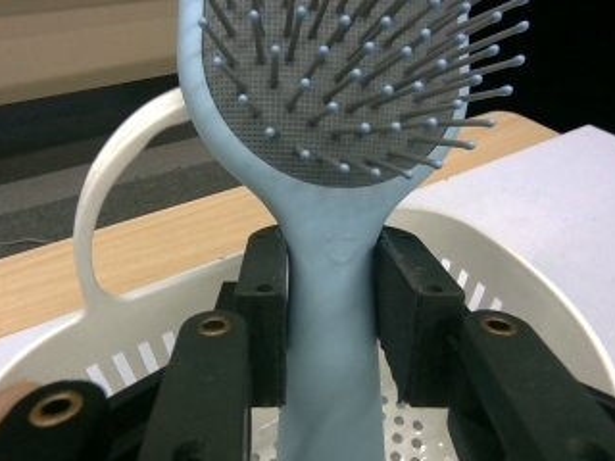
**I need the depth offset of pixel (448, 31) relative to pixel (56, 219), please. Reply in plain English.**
Around -124.0cm, I think.

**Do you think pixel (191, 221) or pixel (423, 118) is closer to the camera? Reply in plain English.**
Pixel (423, 118) is in front.

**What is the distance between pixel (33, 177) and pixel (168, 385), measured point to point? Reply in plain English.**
Roughly 175.3cm in a straight line.

